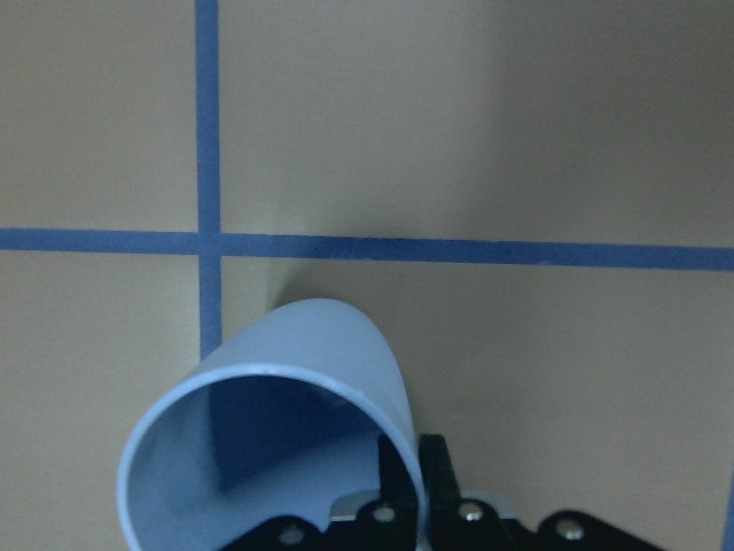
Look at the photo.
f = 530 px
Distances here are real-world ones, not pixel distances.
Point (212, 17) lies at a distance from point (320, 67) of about 4.8 cm.
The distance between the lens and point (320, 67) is 21.7 cm.
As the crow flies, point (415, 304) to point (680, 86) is 13.7 cm.
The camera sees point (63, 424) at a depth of 24.9 cm.
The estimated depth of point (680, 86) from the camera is 21.1 cm.
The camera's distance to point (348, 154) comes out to 22.2 cm.
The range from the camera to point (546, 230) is 22.3 cm.
